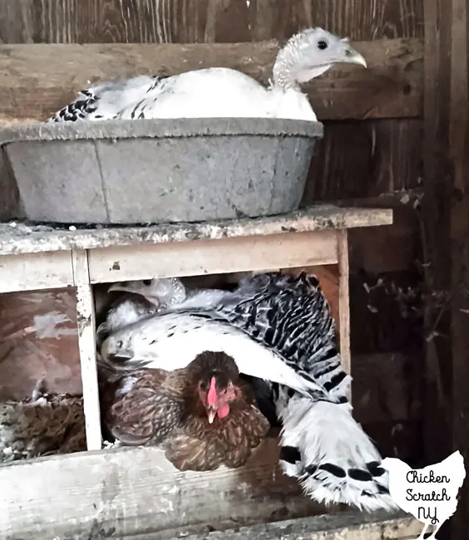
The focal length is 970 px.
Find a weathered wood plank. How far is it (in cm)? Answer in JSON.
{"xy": [214, 256], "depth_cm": 126.5}
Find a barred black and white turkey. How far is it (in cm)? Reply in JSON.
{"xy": [218, 87], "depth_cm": 124.1}
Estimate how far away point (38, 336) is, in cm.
161.0
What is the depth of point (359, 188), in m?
1.718
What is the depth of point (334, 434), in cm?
118.6
